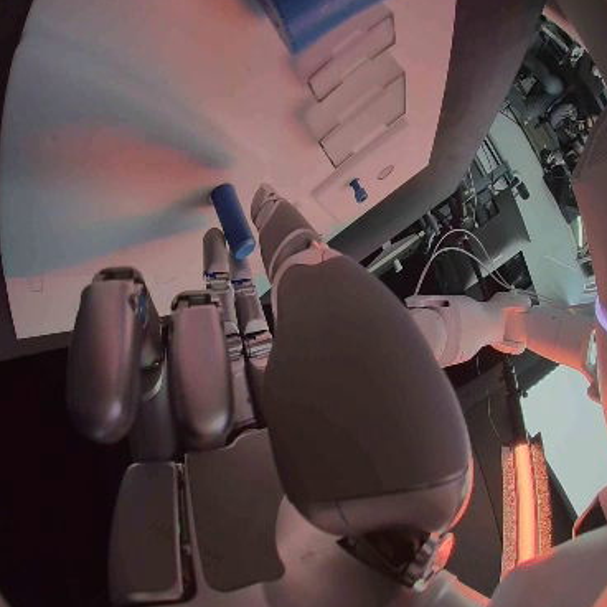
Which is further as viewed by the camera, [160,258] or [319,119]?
[160,258]

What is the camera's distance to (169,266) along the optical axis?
18.1cm

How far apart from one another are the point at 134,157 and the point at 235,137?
0.184ft

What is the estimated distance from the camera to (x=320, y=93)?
0.10 metres

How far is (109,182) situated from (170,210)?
48 millimetres

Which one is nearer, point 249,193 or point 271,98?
point 271,98

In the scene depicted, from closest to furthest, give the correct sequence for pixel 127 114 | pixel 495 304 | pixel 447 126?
pixel 127 114 → pixel 447 126 → pixel 495 304

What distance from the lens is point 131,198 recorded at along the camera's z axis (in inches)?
3.89

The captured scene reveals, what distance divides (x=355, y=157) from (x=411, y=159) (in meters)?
0.11

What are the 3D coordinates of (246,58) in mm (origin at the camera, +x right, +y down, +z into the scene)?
(-25, -88, 74)

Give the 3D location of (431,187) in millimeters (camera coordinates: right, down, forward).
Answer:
(273, -196, 402)

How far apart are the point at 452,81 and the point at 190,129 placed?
0.716 feet

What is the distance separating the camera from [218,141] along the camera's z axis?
0.10 meters

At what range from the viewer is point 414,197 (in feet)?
1.32

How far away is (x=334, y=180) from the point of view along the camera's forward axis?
7.78 inches

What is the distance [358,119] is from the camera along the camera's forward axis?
12.3cm

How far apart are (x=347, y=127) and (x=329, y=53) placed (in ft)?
0.16

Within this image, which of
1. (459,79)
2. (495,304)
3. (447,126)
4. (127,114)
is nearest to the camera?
(127,114)

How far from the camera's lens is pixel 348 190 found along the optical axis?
0.747 ft

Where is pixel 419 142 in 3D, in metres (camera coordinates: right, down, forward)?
(0.133, -0.145, 0.206)

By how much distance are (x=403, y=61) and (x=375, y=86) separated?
0.03m

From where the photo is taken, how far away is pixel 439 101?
153 millimetres

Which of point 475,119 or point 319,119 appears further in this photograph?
point 475,119
